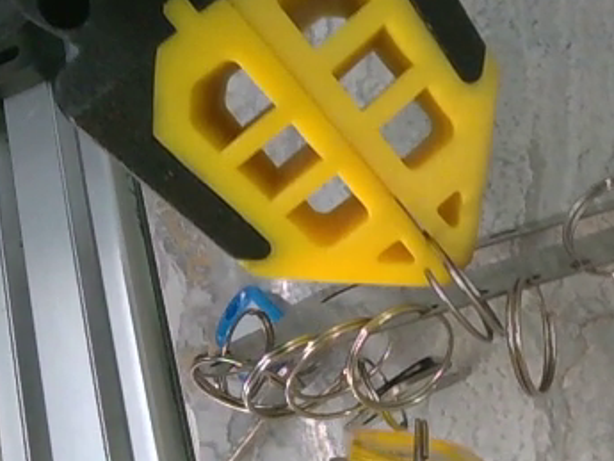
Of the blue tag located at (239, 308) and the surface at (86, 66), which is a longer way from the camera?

The blue tag located at (239, 308).

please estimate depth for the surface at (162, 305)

24.6 cm.

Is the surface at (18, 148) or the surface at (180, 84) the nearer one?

The surface at (180, 84).

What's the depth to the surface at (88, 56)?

9.5 cm.

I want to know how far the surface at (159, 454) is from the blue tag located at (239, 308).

5.4 cm.

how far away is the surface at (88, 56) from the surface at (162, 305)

16.0 cm.

